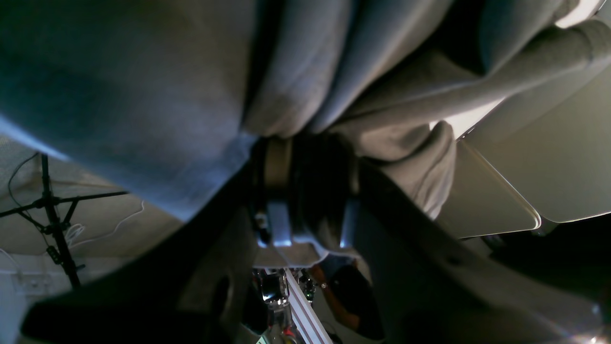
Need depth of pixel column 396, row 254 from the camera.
0.066 m

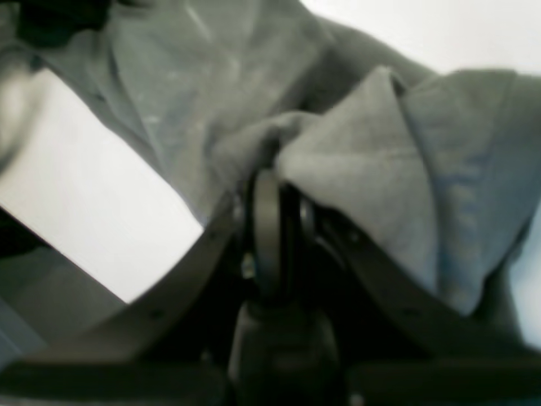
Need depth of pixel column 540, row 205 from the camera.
0.154 m

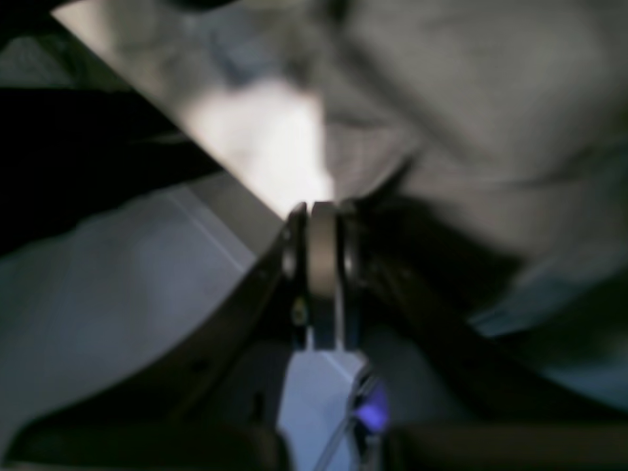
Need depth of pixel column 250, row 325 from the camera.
0.067 m

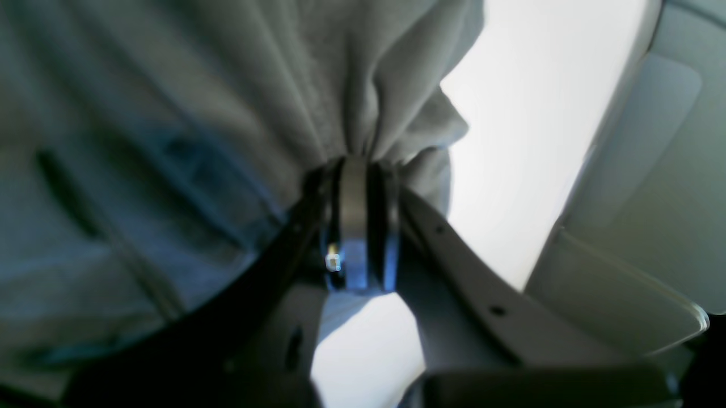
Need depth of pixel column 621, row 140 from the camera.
0.639 m

